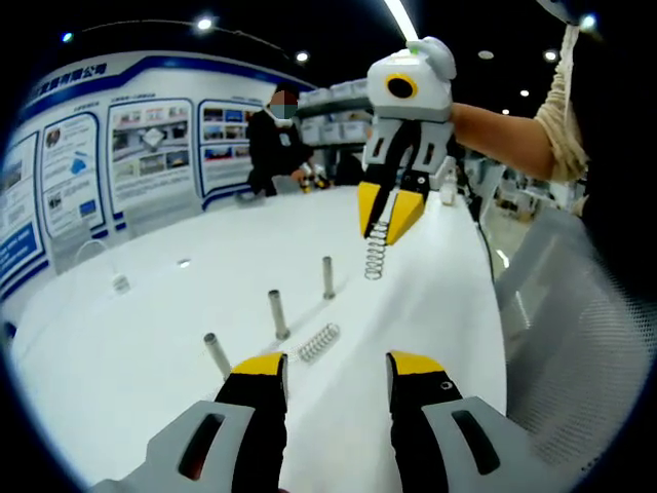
Point column 236, row 232 sits 61.3 centimetres from the camera.
Point column 421, row 152 sits 16.6 centimetres from the camera.
Point column 350, row 83 sits 191.8 centimetres from the camera.
Point column 352, row 354 sits 20.0 centimetres from the camera.
Point column 412, row 267 sits 37.0 centimetres from the camera.
Point column 349, row 428 sits 12.5 centimetres from the camera.
From the lens, point column 233, row 99 is about 184.5 centimetres away.
